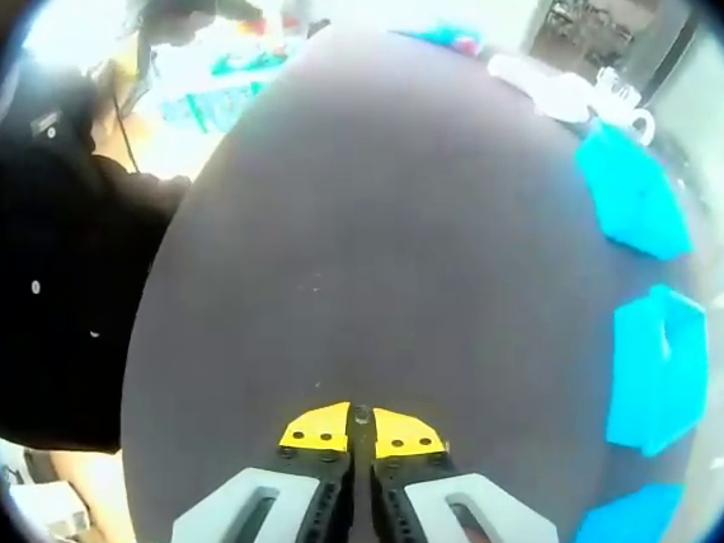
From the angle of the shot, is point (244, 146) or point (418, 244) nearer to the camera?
point (418, 244)

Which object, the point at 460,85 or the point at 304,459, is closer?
the point at 304,459

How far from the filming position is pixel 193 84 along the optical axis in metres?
0.94

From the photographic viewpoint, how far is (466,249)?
155mm

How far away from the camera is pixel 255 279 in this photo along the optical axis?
0.15 m

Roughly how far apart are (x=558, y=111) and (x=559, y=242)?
19.7 centimetres

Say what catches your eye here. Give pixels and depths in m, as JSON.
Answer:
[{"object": "dark table", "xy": [380, 221], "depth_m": 0.160}]

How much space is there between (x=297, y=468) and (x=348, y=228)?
5.03 inches

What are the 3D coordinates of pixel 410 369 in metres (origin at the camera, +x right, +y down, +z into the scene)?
(0.025, 0.050, 0.131)

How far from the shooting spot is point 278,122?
0.629 ft

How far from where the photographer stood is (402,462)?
0.06m

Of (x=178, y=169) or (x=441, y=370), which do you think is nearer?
(x=441, y=370)

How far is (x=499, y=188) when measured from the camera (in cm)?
17.4

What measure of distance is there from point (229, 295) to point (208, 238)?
1.73 inches

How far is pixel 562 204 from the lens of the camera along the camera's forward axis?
0.17 meters

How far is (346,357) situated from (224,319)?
0.07 m

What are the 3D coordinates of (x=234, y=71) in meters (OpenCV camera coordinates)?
(-0.625, -0.976, 0.932)

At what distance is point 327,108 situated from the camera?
198mm
